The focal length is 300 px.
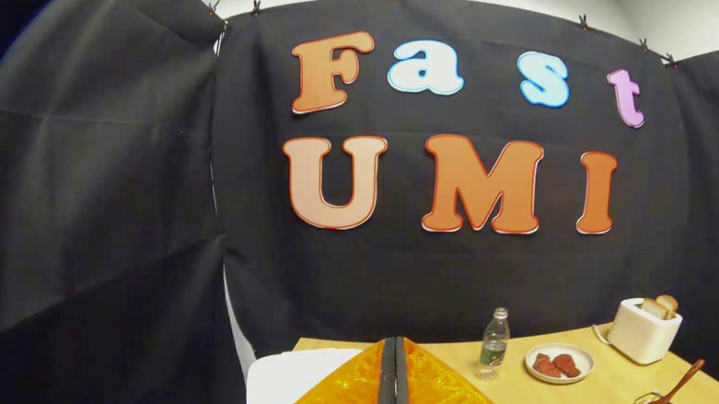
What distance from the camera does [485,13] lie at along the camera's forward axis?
0.787m

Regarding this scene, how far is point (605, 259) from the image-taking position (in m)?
0.734

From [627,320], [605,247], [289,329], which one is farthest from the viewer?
[289,329]

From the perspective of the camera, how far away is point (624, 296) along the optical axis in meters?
0.711

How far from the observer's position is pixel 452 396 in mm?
79

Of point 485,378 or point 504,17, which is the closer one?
point 485,378

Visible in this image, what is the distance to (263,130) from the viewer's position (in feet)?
3.137

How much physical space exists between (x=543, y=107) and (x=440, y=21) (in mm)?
487

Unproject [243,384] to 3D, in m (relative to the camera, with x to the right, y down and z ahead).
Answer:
(-0.517, 0.843, 0.941)

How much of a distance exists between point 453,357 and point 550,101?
95.5 centimetres

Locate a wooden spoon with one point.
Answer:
(674,390)

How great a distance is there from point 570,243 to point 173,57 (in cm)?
144.4

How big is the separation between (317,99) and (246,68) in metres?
0.345

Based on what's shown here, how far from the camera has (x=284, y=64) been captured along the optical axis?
0.904m

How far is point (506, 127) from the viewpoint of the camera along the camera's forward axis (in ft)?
2.591

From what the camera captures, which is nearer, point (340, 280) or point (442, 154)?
point (442, 154)

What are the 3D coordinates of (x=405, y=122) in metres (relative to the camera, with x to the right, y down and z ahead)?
(0.133, -0.271, 0.844)

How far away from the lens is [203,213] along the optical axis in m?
0.896
